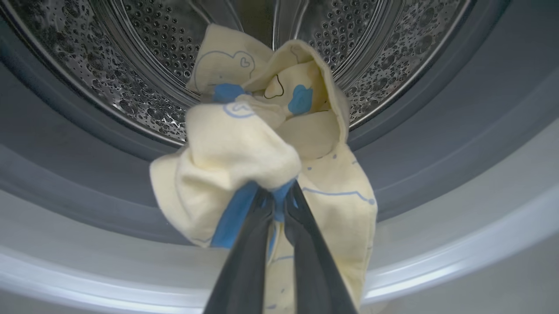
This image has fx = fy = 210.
Looking through the camera, the spot at pixel 73,262 is about fifteen centimetres away.
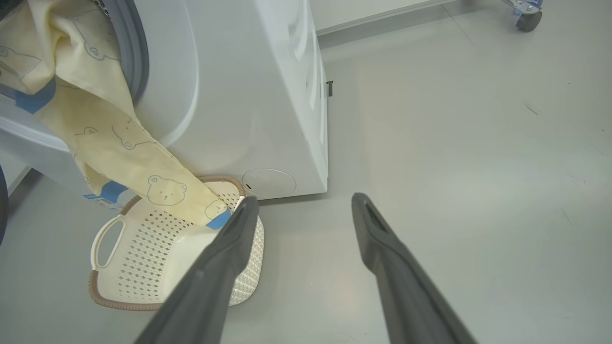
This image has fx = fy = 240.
Looking through the camera, the spot at pixel 505,327 is about thirty-four centimetres away.
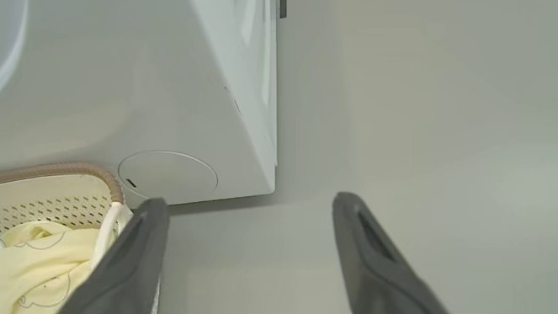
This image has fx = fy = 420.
Looking through the camera, the spot at pixel 190,235 is about fifty-two centimetres away.
